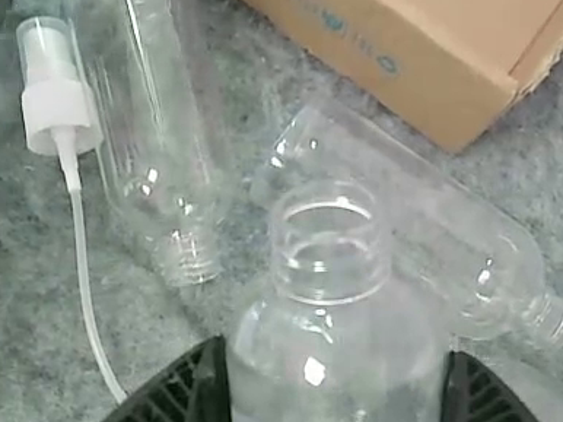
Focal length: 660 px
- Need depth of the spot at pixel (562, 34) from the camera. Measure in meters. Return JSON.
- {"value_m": 0.205}
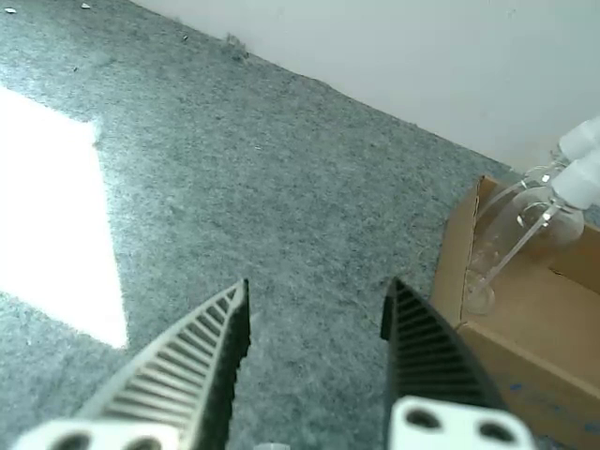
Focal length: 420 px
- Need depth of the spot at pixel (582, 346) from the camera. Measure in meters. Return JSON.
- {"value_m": 0.355}
